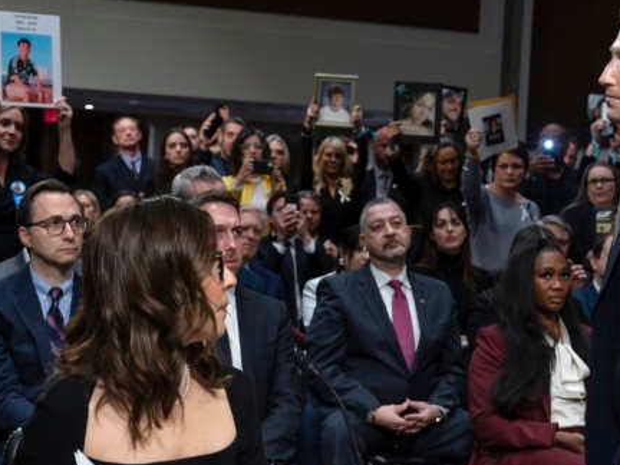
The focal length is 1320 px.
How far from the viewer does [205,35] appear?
489 inches

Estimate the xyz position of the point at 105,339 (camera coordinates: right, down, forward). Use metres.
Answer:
(-0.35, 0.18, 2.26)

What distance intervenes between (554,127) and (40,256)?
566 centimetres

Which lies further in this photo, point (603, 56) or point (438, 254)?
point (603, 56)

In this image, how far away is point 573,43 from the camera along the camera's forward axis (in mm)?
12786

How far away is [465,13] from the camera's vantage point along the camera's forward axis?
1334cm

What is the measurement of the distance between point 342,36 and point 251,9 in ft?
3.08

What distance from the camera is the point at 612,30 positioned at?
40.3 ft

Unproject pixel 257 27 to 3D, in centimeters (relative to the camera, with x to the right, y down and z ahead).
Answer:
(-50, -196, 1260)

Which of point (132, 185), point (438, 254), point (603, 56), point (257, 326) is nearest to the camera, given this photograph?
point (257, 326)

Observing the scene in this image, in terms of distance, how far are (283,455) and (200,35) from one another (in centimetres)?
835

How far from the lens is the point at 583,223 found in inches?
305

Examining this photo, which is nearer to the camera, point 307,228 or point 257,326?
point 257,326

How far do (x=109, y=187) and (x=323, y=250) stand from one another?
160 centimetres

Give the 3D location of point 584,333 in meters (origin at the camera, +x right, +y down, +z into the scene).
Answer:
(1.11, 0.41, 5.32)

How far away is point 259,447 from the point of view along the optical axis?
2397 millimetres

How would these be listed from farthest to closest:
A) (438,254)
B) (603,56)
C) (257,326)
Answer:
1. (603,56)
2. (438,254)
3. (257,326)

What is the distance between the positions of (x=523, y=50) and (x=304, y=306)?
7.60 metres

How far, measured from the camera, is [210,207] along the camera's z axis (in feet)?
15.1

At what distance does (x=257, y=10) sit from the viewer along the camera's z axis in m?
12.6

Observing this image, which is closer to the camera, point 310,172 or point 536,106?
point 310,172

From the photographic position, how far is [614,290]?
108 inches

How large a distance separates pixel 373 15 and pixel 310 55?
0.81 m
